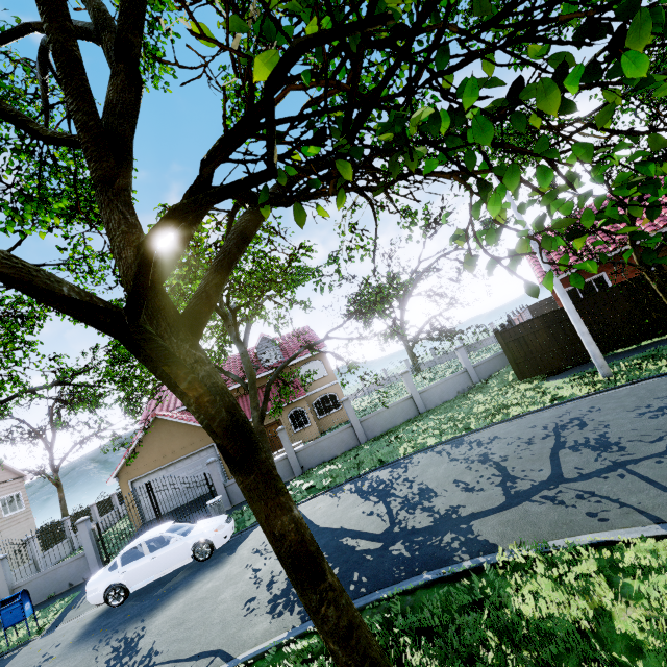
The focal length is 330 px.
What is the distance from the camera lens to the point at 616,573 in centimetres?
417

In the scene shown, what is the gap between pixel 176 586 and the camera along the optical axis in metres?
9.88

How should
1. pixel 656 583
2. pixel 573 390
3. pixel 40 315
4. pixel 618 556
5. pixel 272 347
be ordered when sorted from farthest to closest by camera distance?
pixel 272 347, pixel 40 315, pixel 573 390, pixel 618 556, pixel 656 583

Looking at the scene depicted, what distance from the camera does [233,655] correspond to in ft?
19.2

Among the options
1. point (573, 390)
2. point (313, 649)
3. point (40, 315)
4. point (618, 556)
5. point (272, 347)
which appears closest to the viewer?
point (618, 556)

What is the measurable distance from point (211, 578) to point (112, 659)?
2.45 m

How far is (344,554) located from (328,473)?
6.73 metres

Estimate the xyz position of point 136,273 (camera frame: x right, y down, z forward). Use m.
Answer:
(-1.58, -0.48, 2.66)

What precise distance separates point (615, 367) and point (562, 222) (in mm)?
12230

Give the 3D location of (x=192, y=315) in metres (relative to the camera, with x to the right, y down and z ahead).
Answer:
(-1.59, -0.21, 3.75)

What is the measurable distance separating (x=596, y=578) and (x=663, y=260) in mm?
4223

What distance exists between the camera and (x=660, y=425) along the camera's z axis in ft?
22.9

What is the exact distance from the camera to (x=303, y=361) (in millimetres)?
28266

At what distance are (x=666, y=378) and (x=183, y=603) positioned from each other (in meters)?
14.2

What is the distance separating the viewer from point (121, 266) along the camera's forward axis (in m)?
3.55

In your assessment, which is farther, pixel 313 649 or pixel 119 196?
pixel 313 649

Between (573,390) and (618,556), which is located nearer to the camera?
(618,556)

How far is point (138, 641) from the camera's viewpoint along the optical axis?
25.2 feet

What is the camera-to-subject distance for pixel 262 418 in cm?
1468

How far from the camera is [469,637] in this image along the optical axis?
13.1 feet

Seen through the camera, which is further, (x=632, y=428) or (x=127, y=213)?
(x=632, y=428)

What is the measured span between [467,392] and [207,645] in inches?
619

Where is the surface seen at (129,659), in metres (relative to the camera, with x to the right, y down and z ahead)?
(-4.35, 6.95, 7.12)
